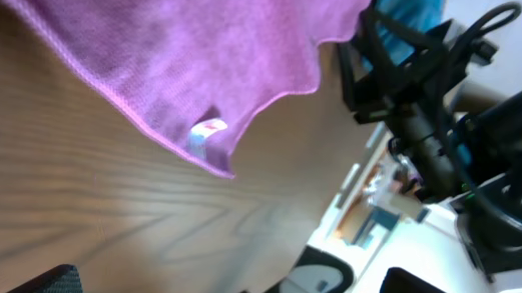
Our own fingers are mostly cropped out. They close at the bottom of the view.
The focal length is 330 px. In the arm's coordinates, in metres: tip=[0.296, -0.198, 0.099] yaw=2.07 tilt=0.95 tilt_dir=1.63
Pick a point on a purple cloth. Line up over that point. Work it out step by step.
Purple cloth: at (191, 53)
Going straight down, the gripper lands at: (29, 128)
Offset right in the picture: about 0.099 m
Offset up in the picture: about 0.000 m
Picture right, in the arm's axes = (cos(yaw), sin(yaw)) = (cos(2.07), sin(2.07)) = (-0.479, 0.878)
Picture up, in the arm's axes = (-sin(yaw), cos(yaw)) = (-0.878, -0.479)
Move = offset right * picture right + offset up * picture up = 0.099 * (-0.479, 0.878) + 0.000 * (-0.878, -0.479) = (-0.047, 0.087) m
Target = tip + move = (0.296, -0.198) + (-0.047, 0.087) = (0.249, -0.111) m
Length of the move = sqrt((-0.047)^2 + 0.087^2) = 0.099 m
Lined up to begin with (within 0.02 m)? 0.099 >= 0.02, so no
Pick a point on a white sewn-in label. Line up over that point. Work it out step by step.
White sewn-in label: at (214, 125)
Going straight down, the gripper lands at: (29, 128)
Offset right in the picture: about 0.113 m
Offset up in the picture: about -0.063 m
Picture right, in the arm's axes = (cos(yaw), sin(yaw)) = (cos(2.07), sin(2.07)) = (-0.479, 0.878)
Picture up, in the arm's axes = (-sin(yaw), cos(yaw)) = (-0.878, -0.479)
Move = offset right * picture right + offset up * picture up = 0.113 * (-0.479, 0.878) + (-0.063) * (-0.878, -0.479) = (0.001, 0.129) m
Target = tip + move = (0.296, -0.198) + (0.001, 0.129) = (0.297, -0.069) m
Length of the move = sqrt(0.001^2 + 0.129^2) = 0.129 m
Lined up to begin with (within 0.02 m)? 0.129 >= 0.02, so no
